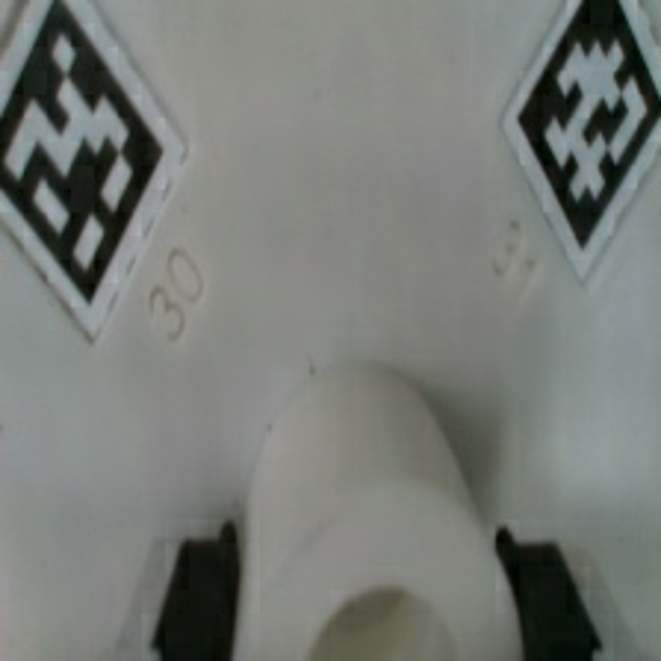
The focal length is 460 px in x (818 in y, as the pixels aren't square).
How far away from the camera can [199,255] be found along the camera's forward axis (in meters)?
0.079

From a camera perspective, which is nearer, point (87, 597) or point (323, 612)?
point (323, 612)

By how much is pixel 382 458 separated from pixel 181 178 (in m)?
0.042

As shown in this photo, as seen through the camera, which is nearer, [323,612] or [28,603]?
[323,612]

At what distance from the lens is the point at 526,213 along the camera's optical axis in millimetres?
85

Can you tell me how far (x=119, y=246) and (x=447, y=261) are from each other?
0.185 ft

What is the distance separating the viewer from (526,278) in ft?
0.286

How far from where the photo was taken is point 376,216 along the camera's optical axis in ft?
0.268

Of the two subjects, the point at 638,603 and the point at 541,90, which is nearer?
the point at 541,90

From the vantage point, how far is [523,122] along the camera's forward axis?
0.270ft

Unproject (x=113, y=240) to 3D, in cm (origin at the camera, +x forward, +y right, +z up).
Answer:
(7.7, -3.7, 0.8)

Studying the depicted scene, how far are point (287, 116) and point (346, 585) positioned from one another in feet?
0.140

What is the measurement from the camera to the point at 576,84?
3.24 inches

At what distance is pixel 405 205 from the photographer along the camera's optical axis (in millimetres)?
82

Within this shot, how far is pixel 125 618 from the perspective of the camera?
0.088 meters

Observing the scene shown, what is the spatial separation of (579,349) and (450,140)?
36 mm

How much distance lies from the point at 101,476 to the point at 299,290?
1.57 inches

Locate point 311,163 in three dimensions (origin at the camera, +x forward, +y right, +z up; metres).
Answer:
(0.079, -0.004, 0.015)

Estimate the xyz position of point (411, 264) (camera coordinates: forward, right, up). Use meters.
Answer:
(0.084, 0.014, 0.006)

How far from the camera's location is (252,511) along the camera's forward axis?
0.078m
